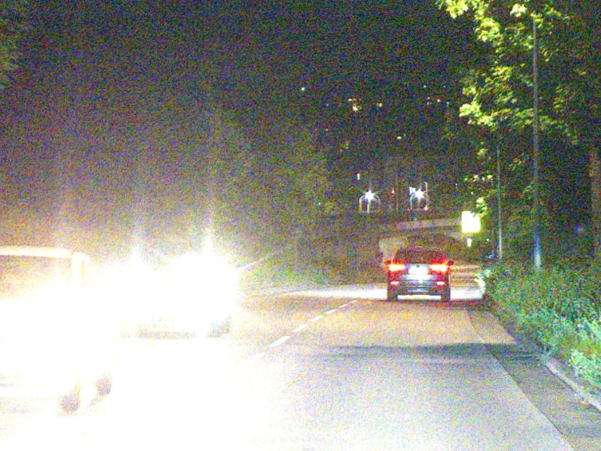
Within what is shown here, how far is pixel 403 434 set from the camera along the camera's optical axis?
62.2 feet

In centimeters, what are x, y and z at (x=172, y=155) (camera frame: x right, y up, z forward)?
(-377, 204, 6880)

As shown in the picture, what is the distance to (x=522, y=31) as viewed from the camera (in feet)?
170

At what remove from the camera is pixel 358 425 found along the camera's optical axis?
19.8m

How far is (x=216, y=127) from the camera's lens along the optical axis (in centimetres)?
6954

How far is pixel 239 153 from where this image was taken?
6982cm

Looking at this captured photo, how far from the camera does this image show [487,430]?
63.6 feet

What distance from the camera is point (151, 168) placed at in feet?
228

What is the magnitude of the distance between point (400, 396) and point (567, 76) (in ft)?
93.3

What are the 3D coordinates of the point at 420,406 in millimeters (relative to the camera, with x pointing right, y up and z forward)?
(1136, -1699, 21934)

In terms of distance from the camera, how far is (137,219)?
68830mm

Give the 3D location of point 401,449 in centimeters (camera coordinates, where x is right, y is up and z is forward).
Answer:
(76, -168, 1755)

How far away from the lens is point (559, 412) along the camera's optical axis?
21.1 meters
